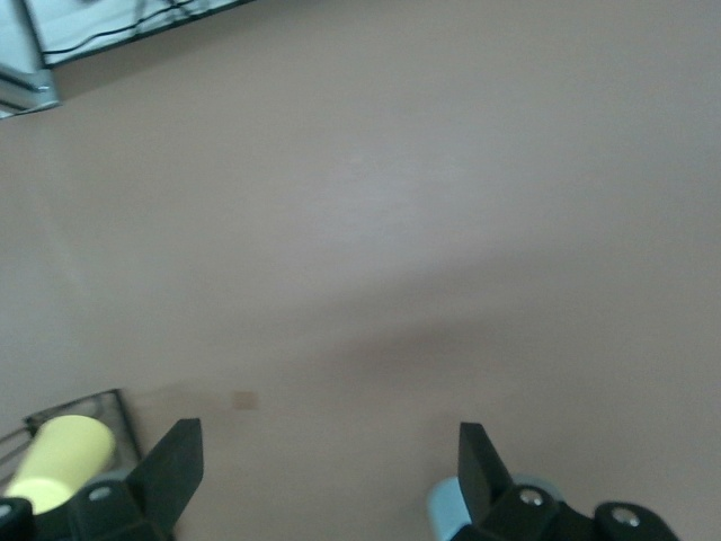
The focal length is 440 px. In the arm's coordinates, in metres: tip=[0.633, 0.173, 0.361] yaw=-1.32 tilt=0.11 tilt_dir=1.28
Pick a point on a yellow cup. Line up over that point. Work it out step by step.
Yellow cup: at (62, 457)
Spot straight below the gripper: (380, 303)
Gap right in the picture: about -0.322 m
Gap up in the picture: about -0.145 m
Picture right, in the arm's axes = (cos(yaw), sin(yaw)) = (cos(-1.32), sin(-1.32)) = (0.248, -0.969)
Picture up, in the arm's axes = (-sin(yaw), cos(yaw)) = (0.969, 0.248)
Move = gap right * picture right + gap up * picture up = -0.322 * (0.248, -0.969) + (-0.145) * (0.969, 0.248) = (-0.220, 0.276) m
Goal = tip + move = (0.633, 0.173) + (-0.220, 0.276) = (0.413, 0.449) m
Length of the move = sqrt((-0.220)^2 + 0.276^2) = 0.353 m
Already lined up (within 0.02 m)? 0.353 >= 0.02, so no
